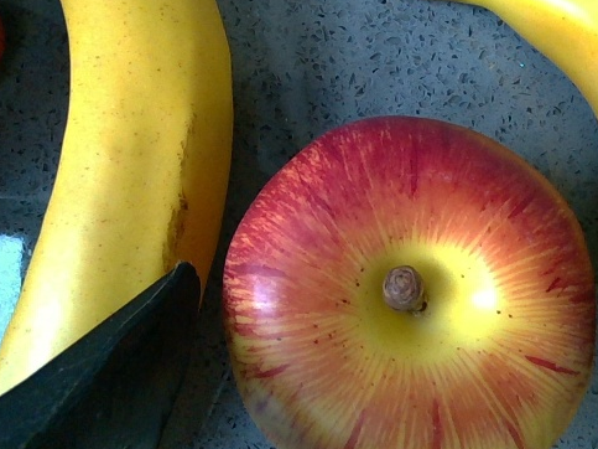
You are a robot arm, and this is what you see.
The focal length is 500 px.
> What is the lateral distance, with direction, from the gripper tips to the red apple? Tell me briefly.
0.1 cm right.
